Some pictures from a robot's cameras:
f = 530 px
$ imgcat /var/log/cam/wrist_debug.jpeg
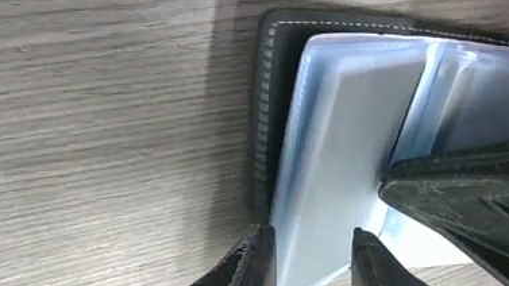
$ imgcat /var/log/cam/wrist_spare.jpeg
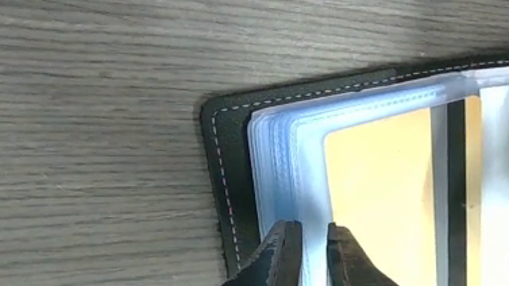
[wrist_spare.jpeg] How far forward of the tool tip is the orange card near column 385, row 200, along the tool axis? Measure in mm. About 16 millimetres.
